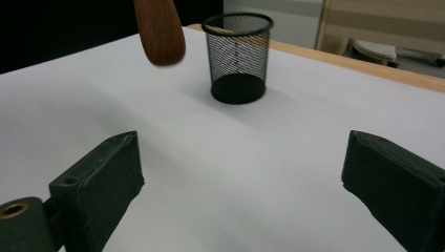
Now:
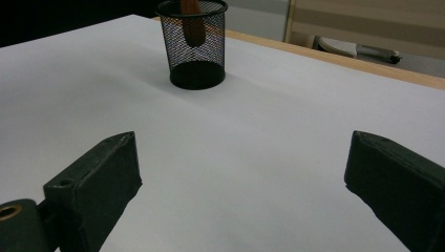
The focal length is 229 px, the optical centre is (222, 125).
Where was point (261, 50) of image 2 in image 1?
[301, 60]
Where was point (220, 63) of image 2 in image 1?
[262, 77]
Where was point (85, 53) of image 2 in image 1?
[127, 63]
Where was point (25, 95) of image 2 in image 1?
[76, 105]
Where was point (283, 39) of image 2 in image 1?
[315, 43]
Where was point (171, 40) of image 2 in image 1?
[215, 53]
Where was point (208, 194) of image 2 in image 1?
[256, 218]
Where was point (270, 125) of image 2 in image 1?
[316, 144]
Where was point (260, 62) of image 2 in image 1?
[301, 73]
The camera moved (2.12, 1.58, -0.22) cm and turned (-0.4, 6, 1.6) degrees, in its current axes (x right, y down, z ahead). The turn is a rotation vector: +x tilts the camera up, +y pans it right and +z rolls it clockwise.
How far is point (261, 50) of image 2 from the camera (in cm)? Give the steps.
Match in image 1: (301, 60)
Lens distortion: small
Corrected for the turn = (301, 60) rotated by (0.4, -6, -1.6) degrees = (273, 58)
Parallax in x = 273 - 261 = 12 px
Pixels from centre = 273 - 222 = 51 px
Depth = (focal length * move right - pixels from centre * move ahead) / parallax = (229 * 2.12 - 51 * (-0.22)) / 12 = (485.48 - (-11.22)) / 12 = 496.7 / 12 = 41.4 cm
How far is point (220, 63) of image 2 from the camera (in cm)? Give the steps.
Match in image 1: (262, 77)
Lens distortion: small
Corrected for the turn = (262, 77) rotated by (0.4, -6, -1.6) degrees = (236, 75)
Parallax in x = 236 - 220 = 16 px
Pixels from centre = 236 - 222 = 14 px
Depth = (focal length * move right - pixels from centre * move ahead) / parallax = (229 * 2.12 - 14 * (-0.22)) / 16 = (485.48 - (-3.08)) / 16 = 488.56 / 16 = 30.5 cm
